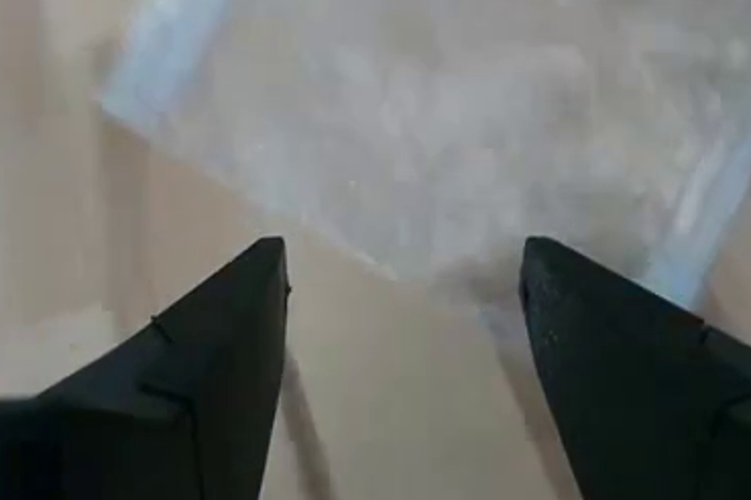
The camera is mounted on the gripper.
Measured in the wrist cam image, the bag at (465, 55)'s vertical distance from the end effector's aim line is 2.1 cm up.
Measured along the approach axis, the fingertips are short of the bag at (465, 55) by 6.3 cm.
Aligning the TCP with the bag at (465, 55) requires a shift to the right.
